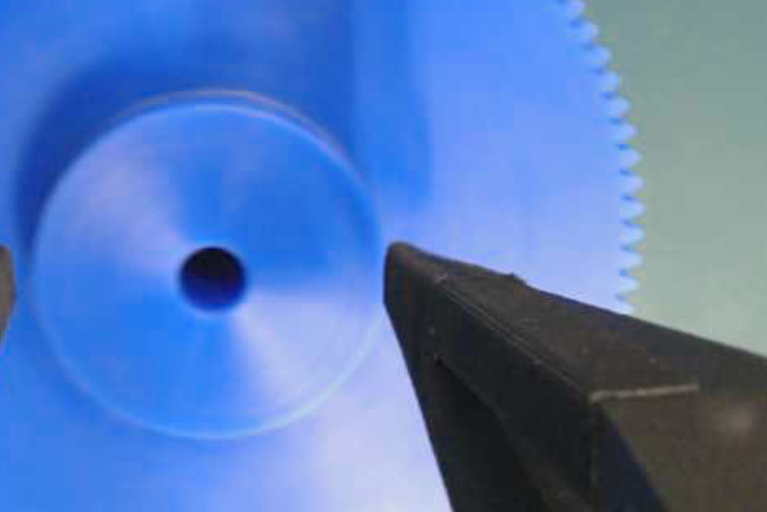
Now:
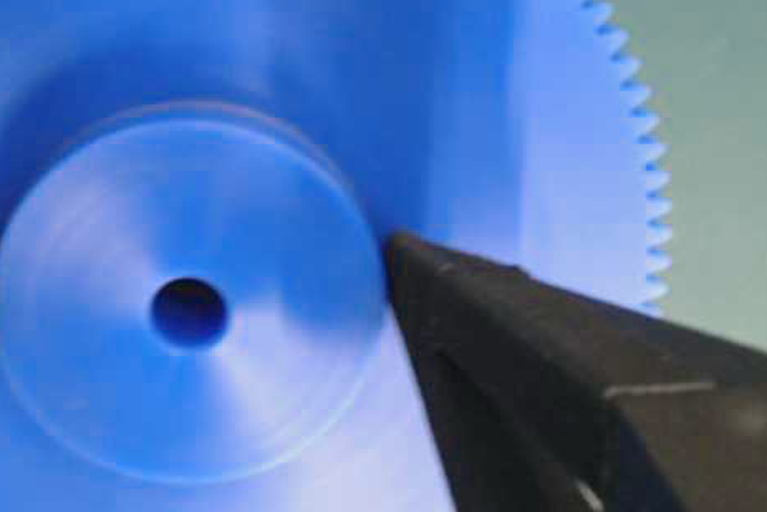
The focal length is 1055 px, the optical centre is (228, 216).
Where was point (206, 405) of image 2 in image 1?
[230, 367]
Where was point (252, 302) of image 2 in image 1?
[268, 270]
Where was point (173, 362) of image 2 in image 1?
[198, 325]
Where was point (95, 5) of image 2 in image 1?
[107, 10]
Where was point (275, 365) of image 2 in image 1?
[291, 325]
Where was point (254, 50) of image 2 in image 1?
[251, 40]
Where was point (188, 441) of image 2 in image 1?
[215, 402]
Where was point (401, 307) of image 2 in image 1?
moved
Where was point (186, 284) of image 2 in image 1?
[210, 252]
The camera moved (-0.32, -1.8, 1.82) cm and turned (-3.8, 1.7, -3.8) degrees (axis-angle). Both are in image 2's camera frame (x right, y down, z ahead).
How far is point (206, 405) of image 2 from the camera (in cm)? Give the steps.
Same point in image 1: (230, 367)
Lens distortion: small
Without the rotation = (230, 367) rotated by (3.8, -1.7, 3.8) degrees = (191, 295)
Disparity in y = 295 - 405 = -110 px
Pixels from centre = 295 - 216 = 79 px
Depth = (focal length * move down - pixels from centre * move ahead) / disparity = (1055 * (-1.8) - 79 * 1.82) / (-110) = (-1899 - 143.78) / (-110) = -2042.78 / (-110) = 18.6 cm
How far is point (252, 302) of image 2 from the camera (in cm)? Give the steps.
Same point in image 1: (268, 270)
Lens distortion: small
Without the rotation = (268, 270) rotated by (3.8, -1.7, 3.8) degrees = (235, 202)
Disparity in y = 202 - 302 = -100 px
Pixels from centre = 202 - 216 = -14 px
Depth = (focal length * move down - pixels from centre * move ahead) / disparity = (1055 * (-1.8) - (-14) * 1.82) / (-100) = (-1899 - (-25.48)) / (-100) = -1873.52 / (-100) = 18.7 cm
